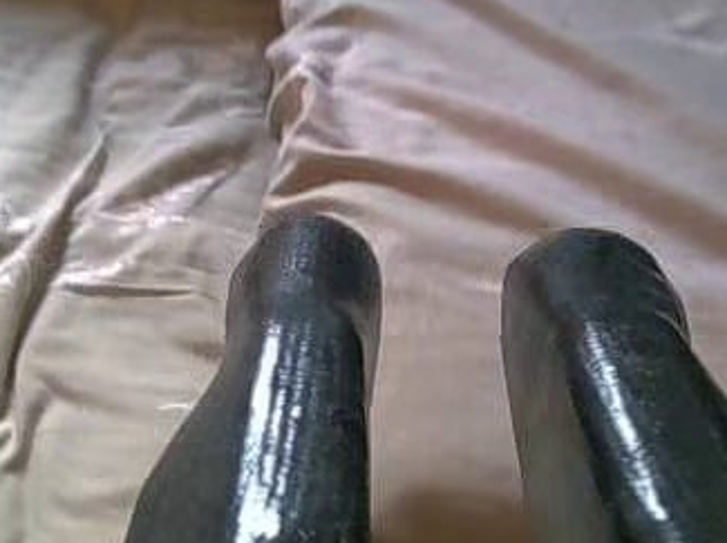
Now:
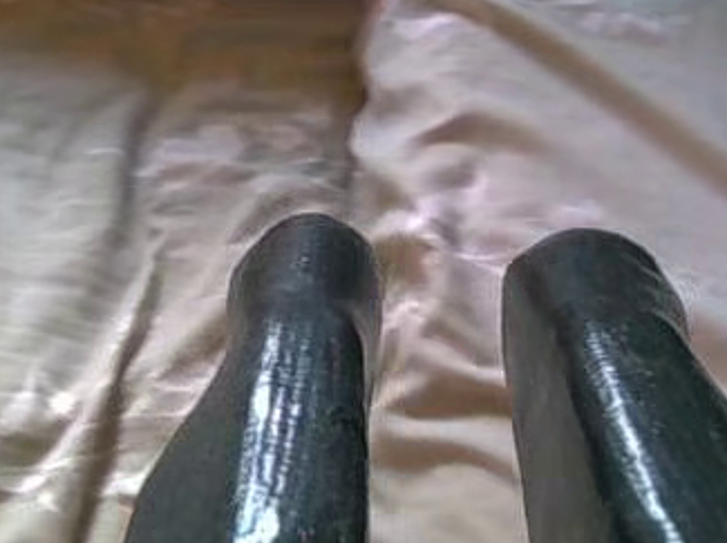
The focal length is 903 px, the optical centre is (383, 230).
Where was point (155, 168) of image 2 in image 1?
[108, 81]
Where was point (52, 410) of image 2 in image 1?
[13, 226]
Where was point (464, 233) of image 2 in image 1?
[336, 78]
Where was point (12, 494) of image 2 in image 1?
out of view
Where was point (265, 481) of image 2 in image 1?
on the gripper
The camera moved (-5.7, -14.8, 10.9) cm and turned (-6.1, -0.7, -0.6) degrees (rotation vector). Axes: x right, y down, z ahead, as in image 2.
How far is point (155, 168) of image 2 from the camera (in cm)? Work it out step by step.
Match in image 1: (108, 81)
Lens distortion: small
Corrected for the turn = (108, 81) rotated by (6.1, 0.7, 0.6) degrees = (116, -22)
Disparity in y = -22 - 168 = -190 px
Pixels from centre = -22 - 230 = -252 px
Depth = (focal length * move down - pixels from centre * move ahead) / disparity = (903 * (-14.8) - (-252) * 10.9) / (-190) = (-13364.4 - (-2746.8)) / (-190) = -10617.6 / (-190) = 55.9 cm
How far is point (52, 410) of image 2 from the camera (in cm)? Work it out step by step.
Match in image 1: (13, 226)
Lens distortion: small
Corrected for the turn = (13, 226) rotated by (6.1, 0.7, 0.6) degrees = (24, 126)
Disparity in y = 126 - 410 = -284 px
Pixels from centre = 126 - 230 = -104 px
Depth = (focal length * move down - pixels from centre * move ahead) / disparity = (903 * (-14.8) - (-104) * 10.9) / (-284) = (-13364.4 - (-1133.6)) / (-284) = -12230.8 / (-284) = 43.1 cm
